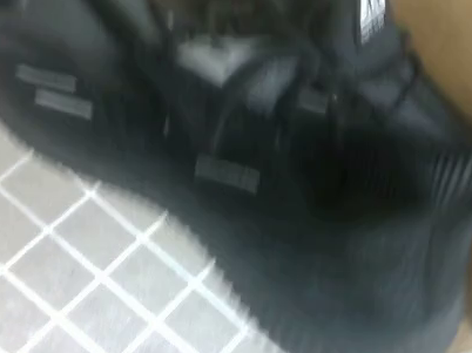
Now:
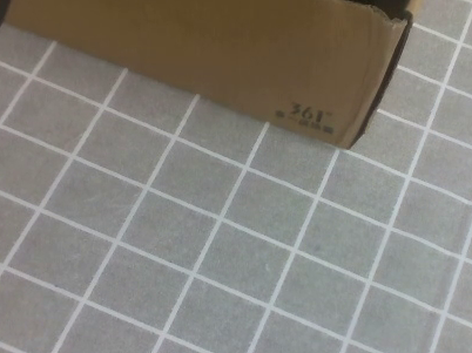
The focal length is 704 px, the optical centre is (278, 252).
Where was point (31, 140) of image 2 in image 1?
[125, 298]
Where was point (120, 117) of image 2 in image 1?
[207, 296]
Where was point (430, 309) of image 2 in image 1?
out of view
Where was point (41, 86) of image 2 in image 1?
[149, 247]
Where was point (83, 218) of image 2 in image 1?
out of view
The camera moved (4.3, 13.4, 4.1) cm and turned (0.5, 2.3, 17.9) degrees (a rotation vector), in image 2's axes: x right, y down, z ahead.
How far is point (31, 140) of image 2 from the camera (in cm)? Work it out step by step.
Match in image 1: (125, 298)
Lens distortion: small
Corrected for the turn = (125, 298) rotated by (-0.5, -2.3, -17.9) degrees = (118, 354)
Disparity in y = 354 - 140 = 214 px
Pixels from centre = 354 - 252 = 102 px
Depth = (focal length · move down - pixels from centre · move ahead) / disparity = (704 · 13.4 - 102 · 4.1) / 214 = (9433.6 - 418.2) / 214 = 9015.4 / 214 = 42.1 cm
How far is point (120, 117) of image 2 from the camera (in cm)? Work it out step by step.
Match in image 1: (207, 296)
Lens distortion: small
Corrected for the turn = (207, 296) rotated by (-0.5, -2.3, -17.9) degrees = (197, 326)
Disparity in y = 326 - 117 = 209 px
Pixels from centre = 326 - 252 = 74 px
Depth = (focal length · move down - pixels from centre · move ahead) / disparity = (704 · 13.4 - 74 · 4.1) / 209 = (9433.6 - 303.4) / 209 = 9130.2 / 209 = 43.7 cm
